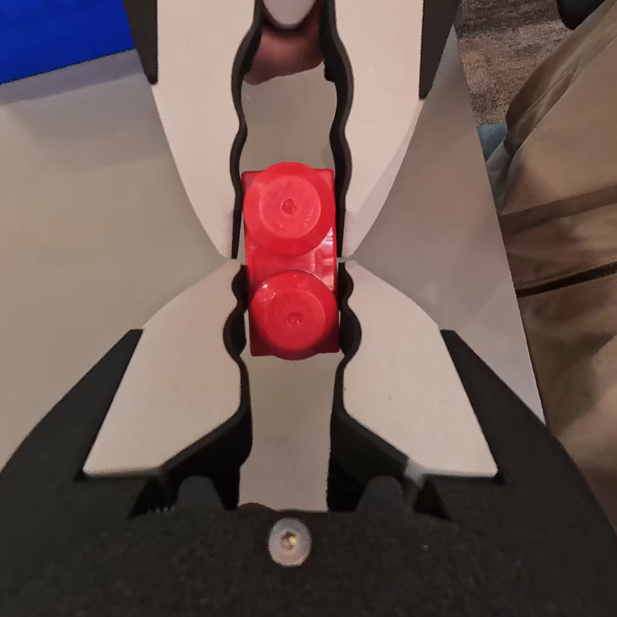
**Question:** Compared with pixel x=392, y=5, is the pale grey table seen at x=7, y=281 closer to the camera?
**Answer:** No

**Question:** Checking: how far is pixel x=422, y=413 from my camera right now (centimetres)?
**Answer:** 7.3

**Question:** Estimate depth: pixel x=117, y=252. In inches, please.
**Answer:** 11.0

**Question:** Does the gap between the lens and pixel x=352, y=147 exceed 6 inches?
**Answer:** No

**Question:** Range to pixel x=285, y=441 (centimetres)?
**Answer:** 23.7

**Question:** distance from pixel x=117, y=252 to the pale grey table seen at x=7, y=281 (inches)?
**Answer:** 4.0

